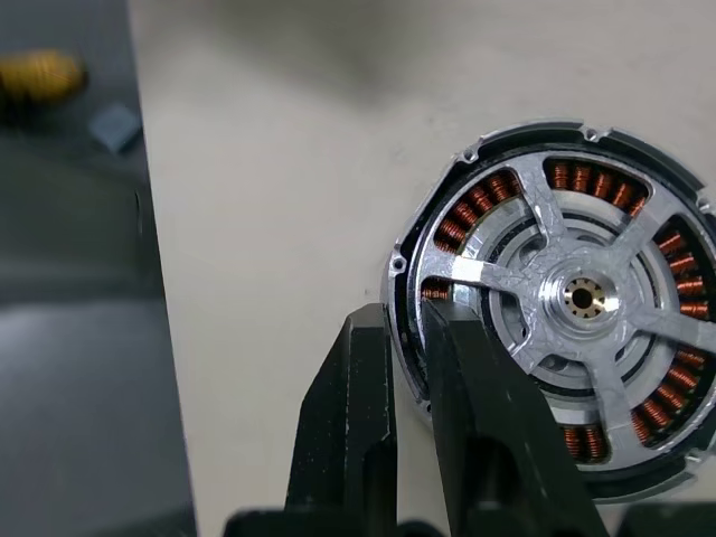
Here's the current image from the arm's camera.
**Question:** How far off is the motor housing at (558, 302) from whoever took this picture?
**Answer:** It's 0.110 metres away.

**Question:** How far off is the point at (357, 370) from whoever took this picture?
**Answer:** It's 0.071 metres away.

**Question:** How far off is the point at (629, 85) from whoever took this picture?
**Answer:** It's 0.137 metres away.

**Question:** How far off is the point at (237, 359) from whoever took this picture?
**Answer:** It's 0.117 metres away.

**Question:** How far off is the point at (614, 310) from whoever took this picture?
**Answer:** It's 0.110 metres away.

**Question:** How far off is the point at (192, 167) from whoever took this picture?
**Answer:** It's 0.126 metres away.

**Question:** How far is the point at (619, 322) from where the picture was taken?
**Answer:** It's about 0.110 metres away.

